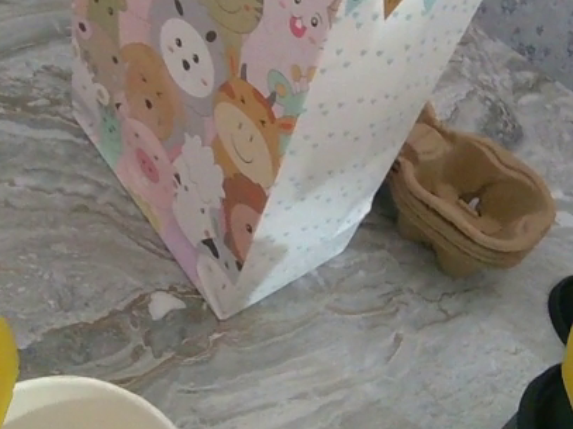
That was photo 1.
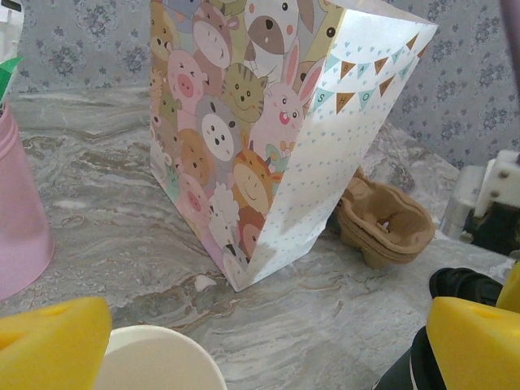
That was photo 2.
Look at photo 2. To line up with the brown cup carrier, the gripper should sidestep right.
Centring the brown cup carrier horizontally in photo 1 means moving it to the left.
